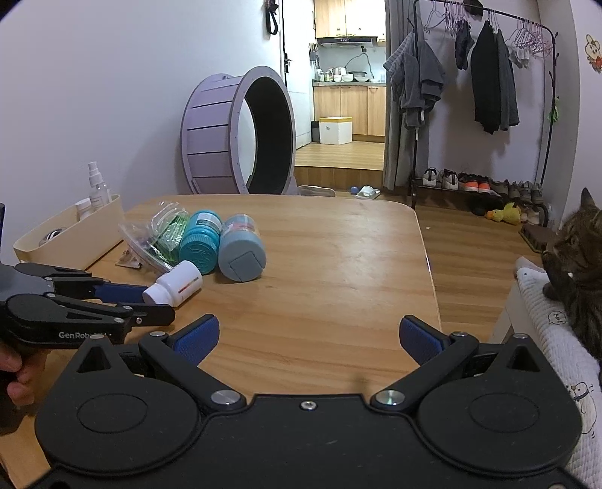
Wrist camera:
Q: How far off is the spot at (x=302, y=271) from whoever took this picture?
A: I'd say 30.5cm.
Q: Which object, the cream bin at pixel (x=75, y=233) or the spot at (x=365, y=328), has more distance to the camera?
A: The cream bin at pixel (x=75, y=233) is more distant.
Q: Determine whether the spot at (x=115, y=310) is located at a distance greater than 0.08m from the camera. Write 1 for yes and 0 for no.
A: 1
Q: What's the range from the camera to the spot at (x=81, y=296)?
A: I'd estimate 18.8cm.
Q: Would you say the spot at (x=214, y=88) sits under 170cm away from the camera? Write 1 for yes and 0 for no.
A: 1
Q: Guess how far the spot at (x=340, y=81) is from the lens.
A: 306.0cm, roughly.
